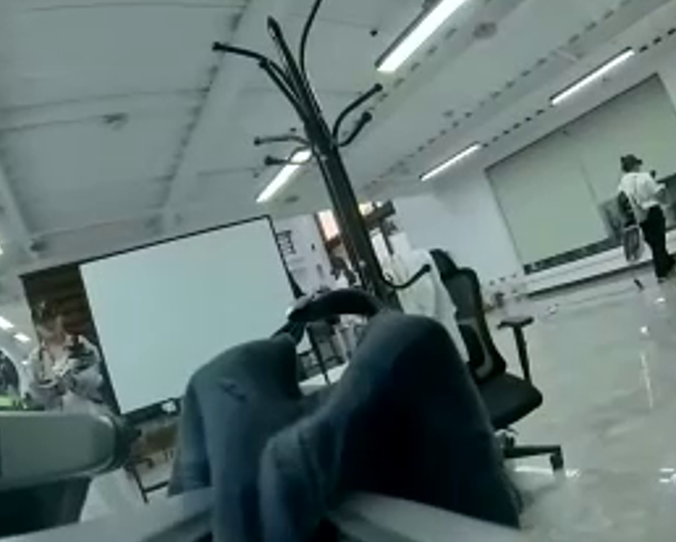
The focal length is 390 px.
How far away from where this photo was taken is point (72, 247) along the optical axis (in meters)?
4.043

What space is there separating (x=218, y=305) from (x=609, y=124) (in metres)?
5.259

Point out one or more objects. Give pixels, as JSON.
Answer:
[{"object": "cloth", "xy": [347, 404]}]

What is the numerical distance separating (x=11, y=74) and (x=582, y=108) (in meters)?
6.044

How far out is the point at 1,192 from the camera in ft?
8.040

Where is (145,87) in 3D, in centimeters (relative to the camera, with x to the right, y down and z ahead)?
(-134.2, -134.9, 249.8)

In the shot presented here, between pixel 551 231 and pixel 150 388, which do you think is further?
pixel 551 231

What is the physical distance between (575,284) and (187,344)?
5.161m

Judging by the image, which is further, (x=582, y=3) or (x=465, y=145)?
(x=465, y=145)

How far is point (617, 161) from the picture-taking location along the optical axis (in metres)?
4.651

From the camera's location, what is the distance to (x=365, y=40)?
298.6cm

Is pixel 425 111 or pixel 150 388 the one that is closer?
pixel 150 388

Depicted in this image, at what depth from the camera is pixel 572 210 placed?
514.4 centimetres

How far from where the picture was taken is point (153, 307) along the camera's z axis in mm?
2053

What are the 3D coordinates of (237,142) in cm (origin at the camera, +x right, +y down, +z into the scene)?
(-99.7, -131.9, 383.9)

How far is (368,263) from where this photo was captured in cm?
86.2

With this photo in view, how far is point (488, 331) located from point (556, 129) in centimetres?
442.8

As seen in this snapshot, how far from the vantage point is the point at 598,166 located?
4.848 m
